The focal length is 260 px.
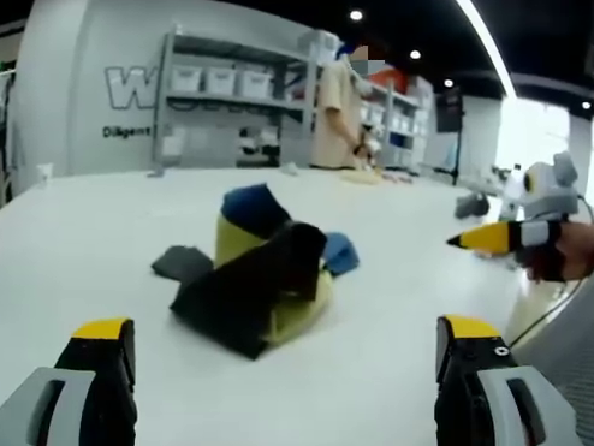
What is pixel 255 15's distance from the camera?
2393 millimetres

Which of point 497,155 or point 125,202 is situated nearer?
point 125,202

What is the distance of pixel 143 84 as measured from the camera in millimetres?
2010

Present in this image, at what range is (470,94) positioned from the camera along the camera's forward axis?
172.39 inches

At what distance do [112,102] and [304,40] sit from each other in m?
2.38

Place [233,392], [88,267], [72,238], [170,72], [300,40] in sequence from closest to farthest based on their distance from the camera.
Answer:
[233,392]
[88,267]
[72,238]
[170,72]
[300,40]

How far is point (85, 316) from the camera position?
0.19 meters

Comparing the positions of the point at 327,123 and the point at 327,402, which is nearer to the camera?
the point at 327,402

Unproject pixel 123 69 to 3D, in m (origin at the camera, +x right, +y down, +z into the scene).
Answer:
(-1.764, -1.547, 1.805)

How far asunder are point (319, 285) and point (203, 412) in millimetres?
184

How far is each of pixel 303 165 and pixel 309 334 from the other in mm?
2362

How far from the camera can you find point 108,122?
192.1 cm

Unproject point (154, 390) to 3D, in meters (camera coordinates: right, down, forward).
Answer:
(-0.108, 0.133, 0.145)

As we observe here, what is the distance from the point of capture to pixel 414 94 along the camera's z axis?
4.33m

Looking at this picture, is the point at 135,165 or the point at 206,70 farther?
the point at 135,165

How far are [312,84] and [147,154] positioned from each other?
1.92 m

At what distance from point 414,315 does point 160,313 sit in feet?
0.96

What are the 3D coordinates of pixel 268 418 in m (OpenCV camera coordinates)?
(-0.018, 0.143, 0.145)

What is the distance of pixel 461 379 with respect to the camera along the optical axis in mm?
59

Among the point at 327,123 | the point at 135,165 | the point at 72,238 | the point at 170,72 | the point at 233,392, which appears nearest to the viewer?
the point at 233,392

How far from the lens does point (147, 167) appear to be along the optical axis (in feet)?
7.67

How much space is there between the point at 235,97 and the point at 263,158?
65.4 cm

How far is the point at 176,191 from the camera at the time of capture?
27.31 inches
